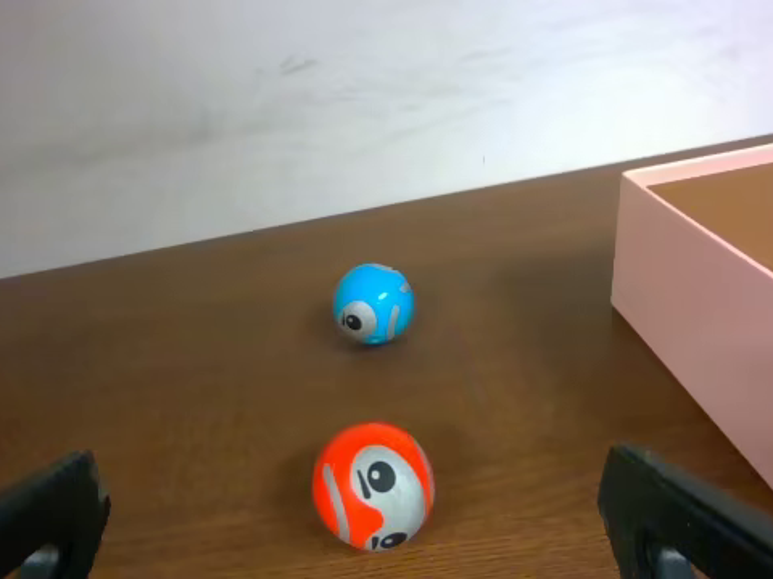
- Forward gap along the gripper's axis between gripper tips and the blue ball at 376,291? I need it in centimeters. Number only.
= 26.1
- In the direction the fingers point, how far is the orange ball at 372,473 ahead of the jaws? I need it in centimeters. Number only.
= 9.9
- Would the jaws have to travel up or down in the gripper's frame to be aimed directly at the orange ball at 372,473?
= down
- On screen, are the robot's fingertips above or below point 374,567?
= above
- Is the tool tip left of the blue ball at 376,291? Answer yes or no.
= yes
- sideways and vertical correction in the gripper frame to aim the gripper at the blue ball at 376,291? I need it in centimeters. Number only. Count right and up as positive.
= [1.3, -9.2]
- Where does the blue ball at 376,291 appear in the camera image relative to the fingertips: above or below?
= above
